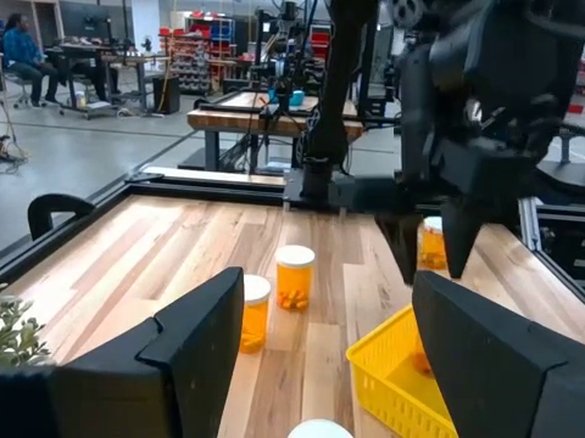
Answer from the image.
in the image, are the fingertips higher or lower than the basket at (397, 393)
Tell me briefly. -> In the image, the fingertips appear higher than the basket at (397, 393).
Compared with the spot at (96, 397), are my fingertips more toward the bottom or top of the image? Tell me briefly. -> The fingertips are closer to the top edge than the spot at (96, 397).
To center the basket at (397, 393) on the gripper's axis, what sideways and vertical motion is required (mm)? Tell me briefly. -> Move 64 millimeters to the right and 166 millimeters down.
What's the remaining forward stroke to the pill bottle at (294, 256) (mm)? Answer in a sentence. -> The forward distance from the fingertips along the gripper's axis to the pill bottle at (294, 256) is 314 millimeters.
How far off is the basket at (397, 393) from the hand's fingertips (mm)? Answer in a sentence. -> Measured at the fingertips, my distance to the basket at (397, 393) is 224 millimeters.
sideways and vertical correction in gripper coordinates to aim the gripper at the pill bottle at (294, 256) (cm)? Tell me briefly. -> It's 1.6 centimeters to the left and 13.4 centimeters down.
